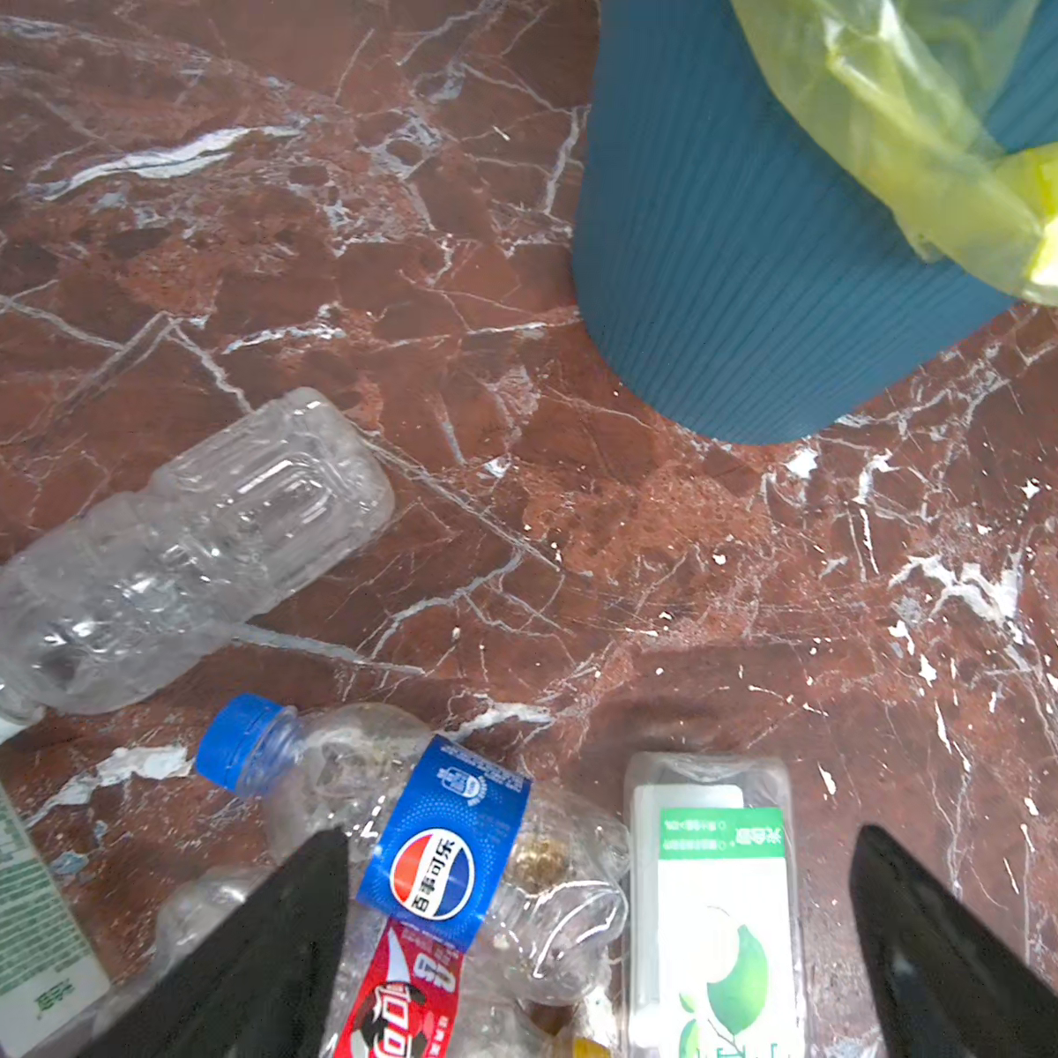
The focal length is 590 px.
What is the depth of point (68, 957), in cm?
19.6
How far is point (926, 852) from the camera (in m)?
0.29
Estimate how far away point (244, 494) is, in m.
0.21
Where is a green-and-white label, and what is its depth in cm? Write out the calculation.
Position in the image: (727, 975)
Edge pixels: (659, 933), (790, 933)
Size in pixels = 790 - 659 = 131 px
Actual size ~ 5.1 cm
Depth = focal length * actual size / size in pixels = 590 * 5.1 / 131 = 23.0 cm
